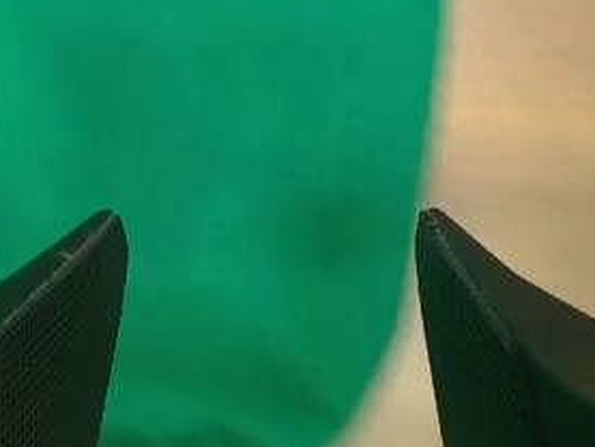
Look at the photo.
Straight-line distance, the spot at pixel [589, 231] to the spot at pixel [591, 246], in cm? About 0.4 centimeters
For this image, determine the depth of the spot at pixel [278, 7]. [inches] About 8.4 inches
